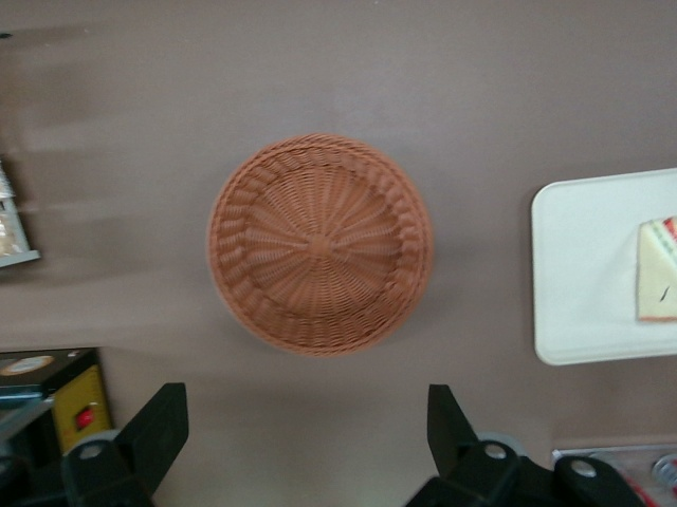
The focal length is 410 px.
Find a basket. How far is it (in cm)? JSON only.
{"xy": [321, 235], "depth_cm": 57.2}
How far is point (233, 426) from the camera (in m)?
0.652
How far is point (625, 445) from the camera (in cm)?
62.9
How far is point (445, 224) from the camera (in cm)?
57.4
